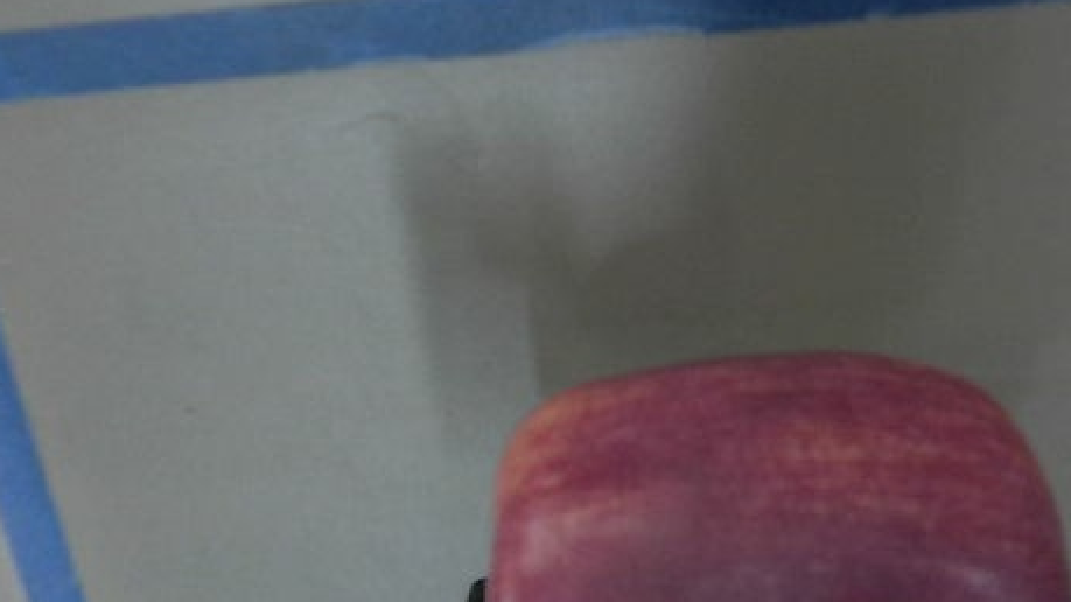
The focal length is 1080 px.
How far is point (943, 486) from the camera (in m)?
0.131
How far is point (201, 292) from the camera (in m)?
0.193
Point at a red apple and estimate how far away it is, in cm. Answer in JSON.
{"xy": [782, 577], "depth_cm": 12.5}
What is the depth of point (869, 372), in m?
0.147
